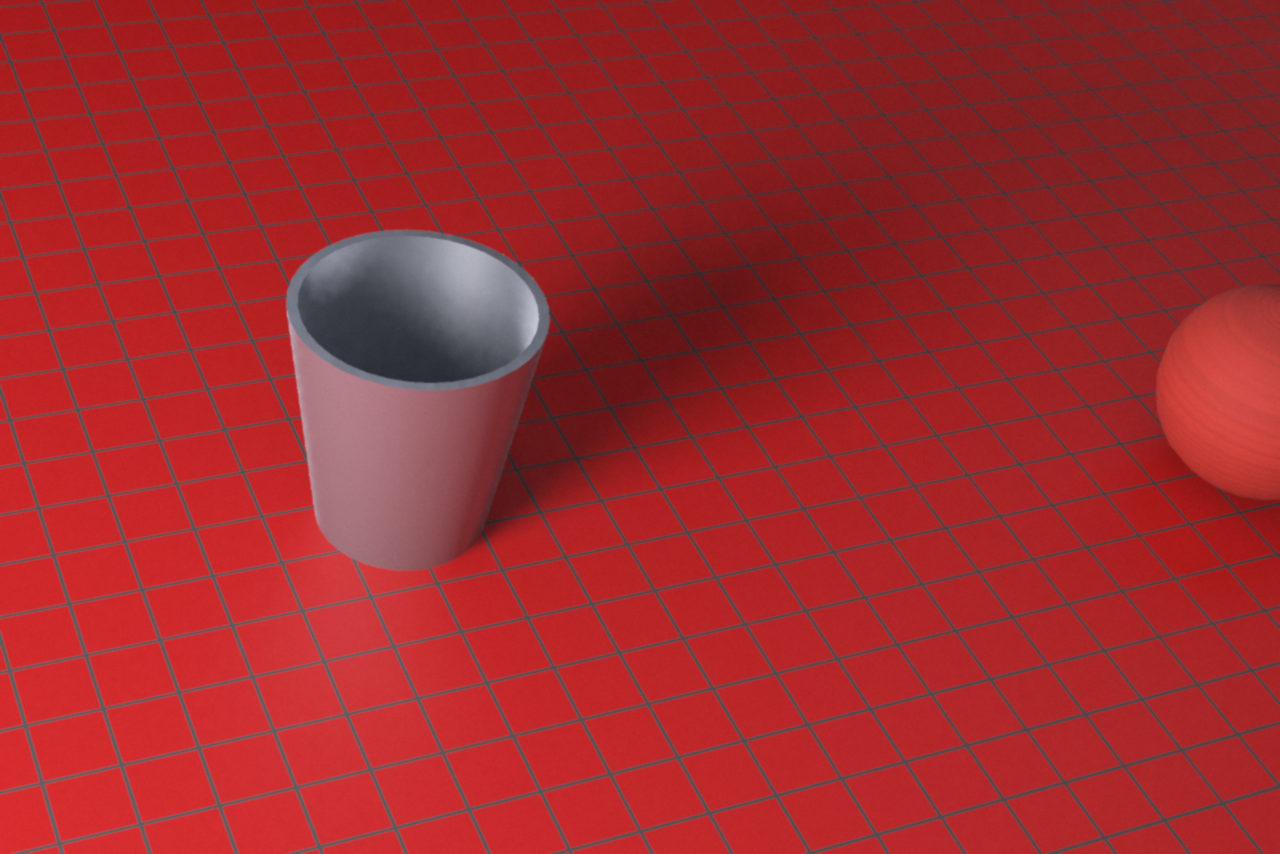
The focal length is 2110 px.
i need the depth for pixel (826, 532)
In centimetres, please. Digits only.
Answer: 63.9
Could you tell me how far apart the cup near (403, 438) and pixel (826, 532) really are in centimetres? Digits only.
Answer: 14.6
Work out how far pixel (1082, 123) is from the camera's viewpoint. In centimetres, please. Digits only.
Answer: 84.8
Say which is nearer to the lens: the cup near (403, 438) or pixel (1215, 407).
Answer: cup near (403, 438)
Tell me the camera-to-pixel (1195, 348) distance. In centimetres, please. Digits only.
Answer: 65.5
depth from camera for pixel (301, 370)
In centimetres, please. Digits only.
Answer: 56.5
